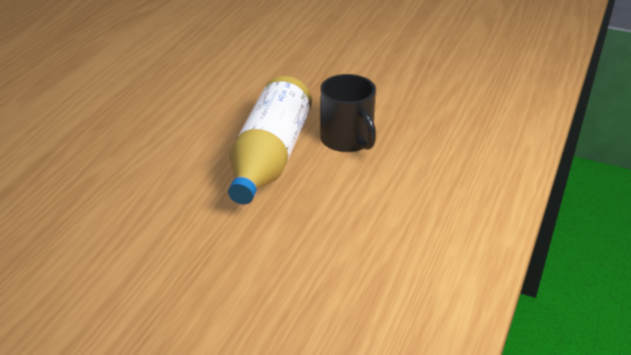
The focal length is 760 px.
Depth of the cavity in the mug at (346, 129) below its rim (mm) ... 67
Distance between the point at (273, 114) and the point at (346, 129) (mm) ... 96
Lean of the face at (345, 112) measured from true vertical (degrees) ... 0
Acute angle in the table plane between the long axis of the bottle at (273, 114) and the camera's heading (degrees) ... 13
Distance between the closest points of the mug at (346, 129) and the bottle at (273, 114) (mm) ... 17
